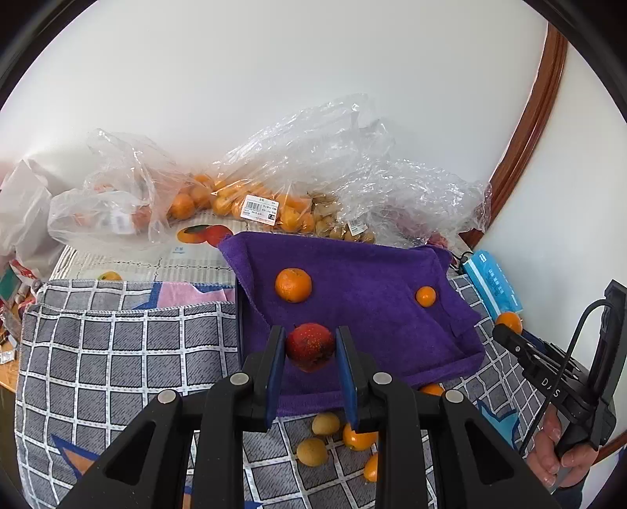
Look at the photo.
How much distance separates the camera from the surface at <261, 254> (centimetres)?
29.6 cm
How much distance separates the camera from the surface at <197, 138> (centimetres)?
32.7 cm
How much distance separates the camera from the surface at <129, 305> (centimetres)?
21.3 cm
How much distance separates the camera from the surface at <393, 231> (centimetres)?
40.5 cm
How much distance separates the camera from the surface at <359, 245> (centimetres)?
34.6 cm
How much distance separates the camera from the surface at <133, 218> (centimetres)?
24.2 cm
